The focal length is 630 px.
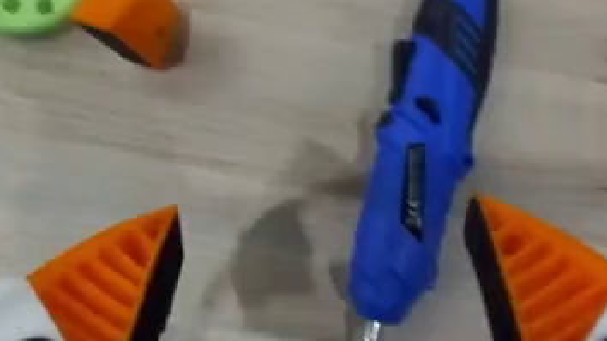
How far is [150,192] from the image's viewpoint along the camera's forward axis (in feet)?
1.22

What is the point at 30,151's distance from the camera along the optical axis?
375 millimetres

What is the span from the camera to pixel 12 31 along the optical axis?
1.198 feet

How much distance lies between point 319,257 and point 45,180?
169 mm

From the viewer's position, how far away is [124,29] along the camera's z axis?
11.84 inches

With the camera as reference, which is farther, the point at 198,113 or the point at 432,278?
the point at 198,113

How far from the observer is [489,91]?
0.37m

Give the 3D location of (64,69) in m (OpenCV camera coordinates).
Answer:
(-0.142, -0.060, 0.377)

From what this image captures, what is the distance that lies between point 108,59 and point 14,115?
0.07 metres

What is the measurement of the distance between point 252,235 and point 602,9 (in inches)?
9.61

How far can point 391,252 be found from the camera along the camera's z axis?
321mm

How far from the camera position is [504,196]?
36.4 cm

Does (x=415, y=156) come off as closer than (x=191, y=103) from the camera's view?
Yes

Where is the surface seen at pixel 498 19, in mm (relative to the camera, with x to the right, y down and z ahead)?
(106, -82, 344)

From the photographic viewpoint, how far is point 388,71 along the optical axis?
37.0 cm

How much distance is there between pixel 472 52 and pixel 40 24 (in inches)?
9.45

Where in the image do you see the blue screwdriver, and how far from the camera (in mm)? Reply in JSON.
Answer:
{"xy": [420, 161], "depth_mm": 323}

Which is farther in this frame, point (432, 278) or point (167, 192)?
point (167, 192)
